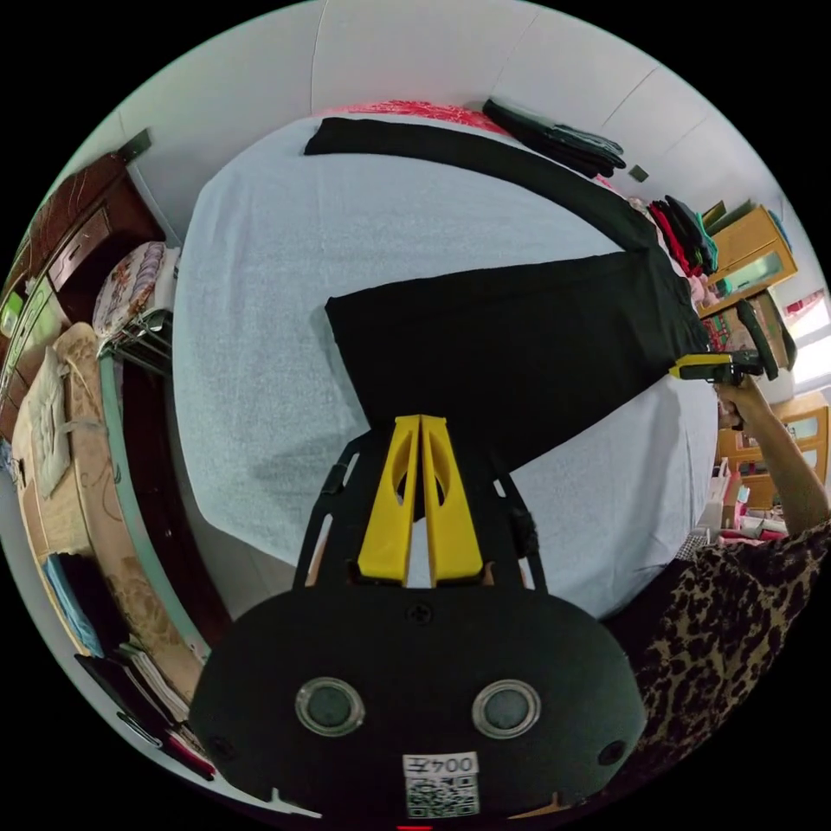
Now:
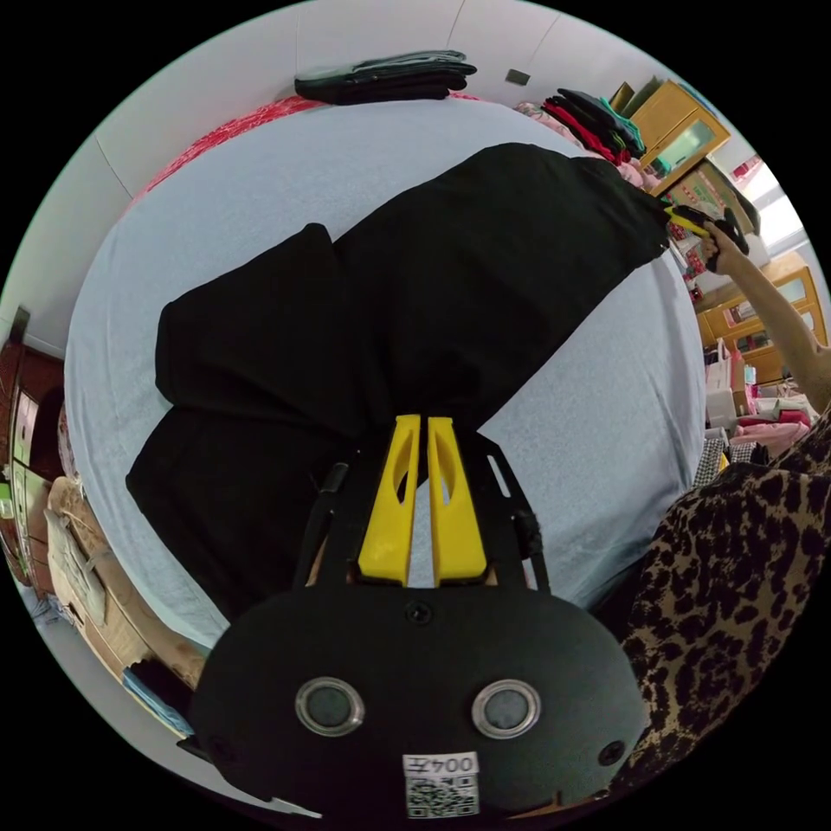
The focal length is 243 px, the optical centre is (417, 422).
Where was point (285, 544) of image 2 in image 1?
[500, 434]
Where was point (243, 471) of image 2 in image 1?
[489, 360]
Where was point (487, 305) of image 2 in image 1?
[626, 344]
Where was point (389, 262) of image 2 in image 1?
[587, 292]
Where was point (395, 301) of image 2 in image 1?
[589, 315]
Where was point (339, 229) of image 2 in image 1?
[556, 252]
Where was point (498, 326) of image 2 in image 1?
[629, 359]
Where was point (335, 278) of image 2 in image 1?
[561, 281]
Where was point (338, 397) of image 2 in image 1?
[561, 350]
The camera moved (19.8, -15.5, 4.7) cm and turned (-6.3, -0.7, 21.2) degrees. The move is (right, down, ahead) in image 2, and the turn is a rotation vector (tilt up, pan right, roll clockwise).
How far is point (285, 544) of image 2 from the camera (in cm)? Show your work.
In image 1: (500, 434)
Lens distortion: too large to triangulate
Depth by eye ≈ 18.3 cm
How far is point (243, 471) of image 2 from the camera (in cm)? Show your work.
In image 1: (489, 360)
Lens distortion: too large to triangulate
Depth by eye ≈ 18.1 cm
